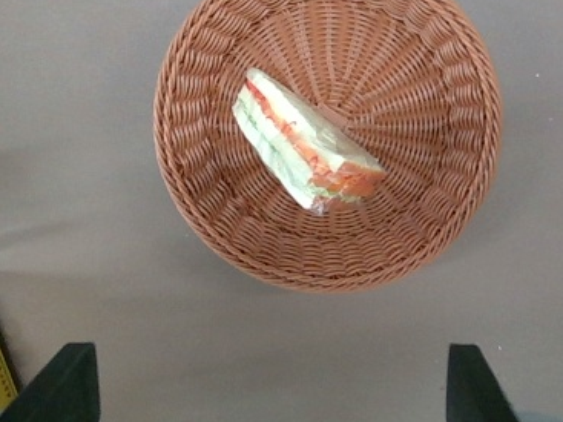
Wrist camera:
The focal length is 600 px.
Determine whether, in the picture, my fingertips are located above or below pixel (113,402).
above
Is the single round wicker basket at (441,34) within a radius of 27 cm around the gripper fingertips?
nope
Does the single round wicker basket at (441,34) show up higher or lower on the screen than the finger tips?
higher
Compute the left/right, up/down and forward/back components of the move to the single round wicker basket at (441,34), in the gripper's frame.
right: 11.5 cm, up: 10.2 cm, forward: 35.8 cm
